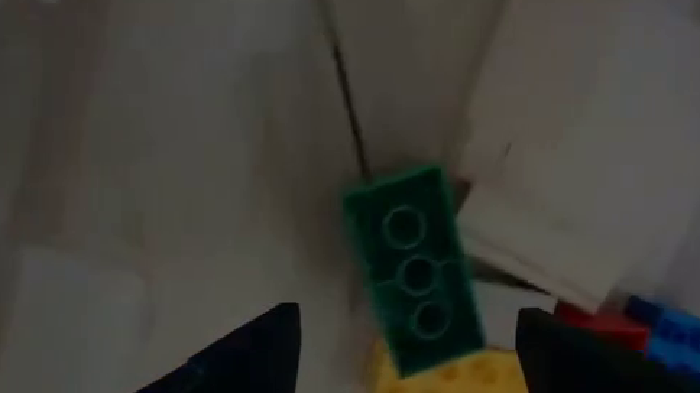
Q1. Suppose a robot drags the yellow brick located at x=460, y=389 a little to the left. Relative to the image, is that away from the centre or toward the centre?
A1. toward the centre

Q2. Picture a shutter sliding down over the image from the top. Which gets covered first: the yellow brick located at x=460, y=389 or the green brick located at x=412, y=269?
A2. the green brick

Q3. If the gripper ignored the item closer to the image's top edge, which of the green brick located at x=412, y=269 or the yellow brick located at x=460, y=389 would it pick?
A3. the yellow brick

